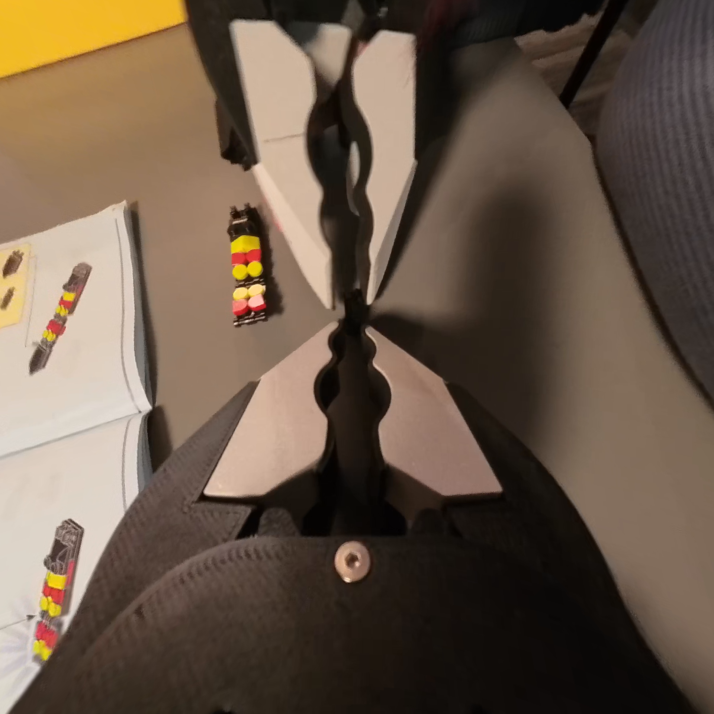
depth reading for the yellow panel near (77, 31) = 22.8 cm.
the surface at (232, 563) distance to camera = 4.9 cm.
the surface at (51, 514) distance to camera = 12.7 cm.
